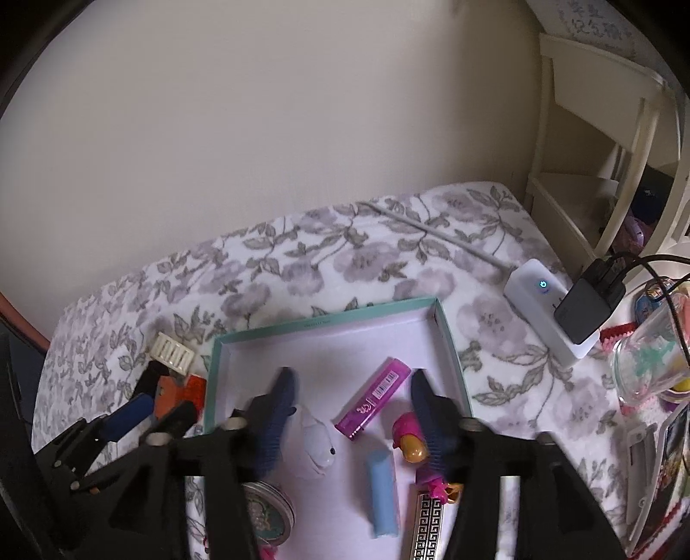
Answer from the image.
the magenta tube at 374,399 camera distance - 21 cm.
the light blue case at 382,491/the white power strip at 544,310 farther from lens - The white power strip.
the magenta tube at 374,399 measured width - 2 cm.
